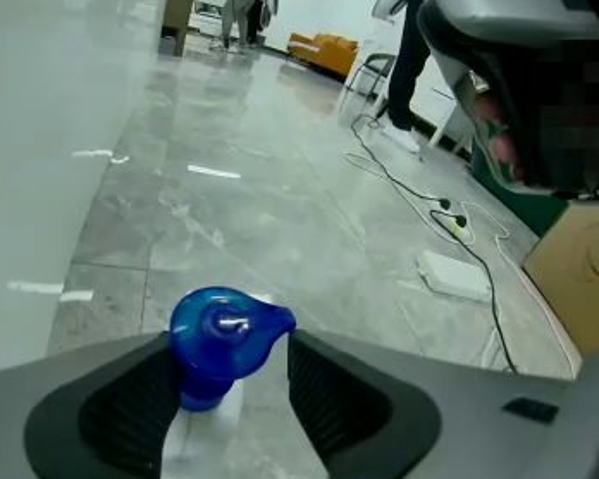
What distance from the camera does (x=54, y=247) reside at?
0.652 feet

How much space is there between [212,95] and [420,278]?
1005 mm

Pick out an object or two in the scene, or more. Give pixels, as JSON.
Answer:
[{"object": "bottle", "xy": [222, 343]}]

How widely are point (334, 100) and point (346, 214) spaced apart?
1.713 metres

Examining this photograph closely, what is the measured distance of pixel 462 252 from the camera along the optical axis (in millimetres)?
753

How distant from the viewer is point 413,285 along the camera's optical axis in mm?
529

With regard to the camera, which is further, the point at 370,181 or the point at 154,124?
the point at 370,181

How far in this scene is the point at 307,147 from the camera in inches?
33.99

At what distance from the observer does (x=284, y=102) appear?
1.291m

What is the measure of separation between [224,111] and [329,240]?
657mm

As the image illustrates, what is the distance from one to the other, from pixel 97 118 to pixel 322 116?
4.140 feet

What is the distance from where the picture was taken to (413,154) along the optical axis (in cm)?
153.5

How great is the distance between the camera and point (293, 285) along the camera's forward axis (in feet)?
1.311

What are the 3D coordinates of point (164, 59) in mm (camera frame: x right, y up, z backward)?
(-817, 1155, -1258)

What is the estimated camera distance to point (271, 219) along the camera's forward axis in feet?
1.613

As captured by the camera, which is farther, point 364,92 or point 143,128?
point 364,92

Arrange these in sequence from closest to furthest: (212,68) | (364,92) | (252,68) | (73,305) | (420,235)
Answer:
1. (73,305)
2. (420,235)
3. (212,68)
4. (252,68)
5. (364,92)

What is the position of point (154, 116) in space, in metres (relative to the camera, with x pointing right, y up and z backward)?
(-0.413, 0.358, -0.618)
